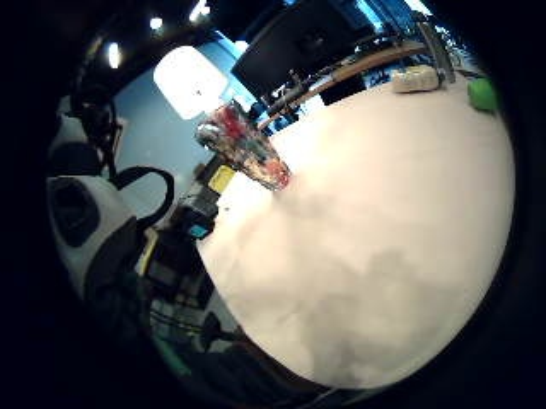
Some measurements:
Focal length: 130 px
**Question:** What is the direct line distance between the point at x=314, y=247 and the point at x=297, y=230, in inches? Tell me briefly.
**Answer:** Measured point to point, the point at x=314, y=247 and the point at x=297, y=230 are 1.5 inches apart.

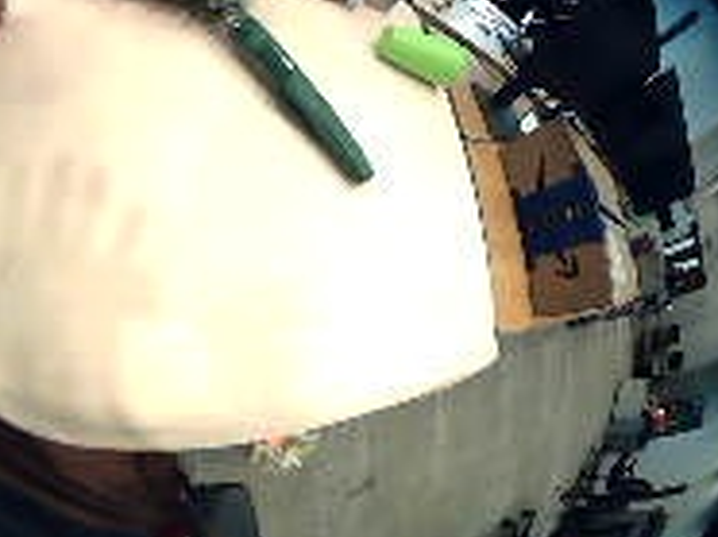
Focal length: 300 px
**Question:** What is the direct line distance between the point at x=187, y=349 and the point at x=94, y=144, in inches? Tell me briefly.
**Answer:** Measured point to point, the point at x=187, y=349 and the point at x=94, y=144 are 5.8 inches apart.

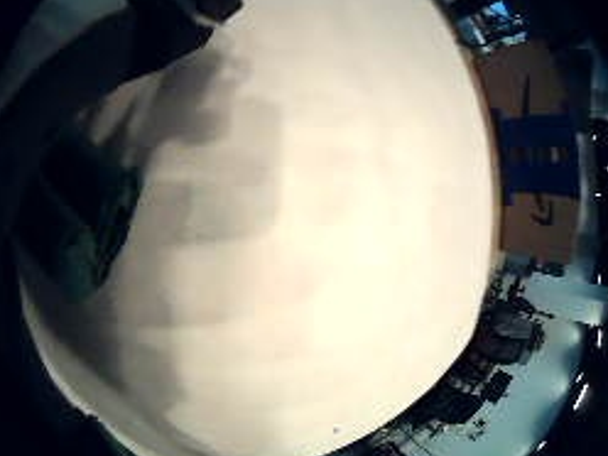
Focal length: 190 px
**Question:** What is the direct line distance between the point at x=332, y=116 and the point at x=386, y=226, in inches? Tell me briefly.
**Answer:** Measured point to point, the point at x=332, y=116 and the point at x=386, y=226 are 2.2 inches apart.

